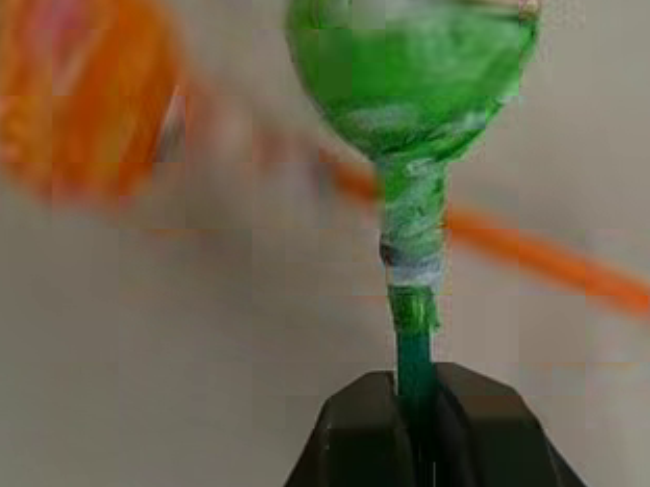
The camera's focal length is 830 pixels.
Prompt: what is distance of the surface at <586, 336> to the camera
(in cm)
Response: From where the picture was taken, the surface at <586, 336> is about 11.4 cm away.

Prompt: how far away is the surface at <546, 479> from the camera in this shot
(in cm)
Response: The surface at <546, 479> appears at a camera distance of 6.8 cm.

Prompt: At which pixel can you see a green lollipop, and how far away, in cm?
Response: <411, 28>, 7.7 cm

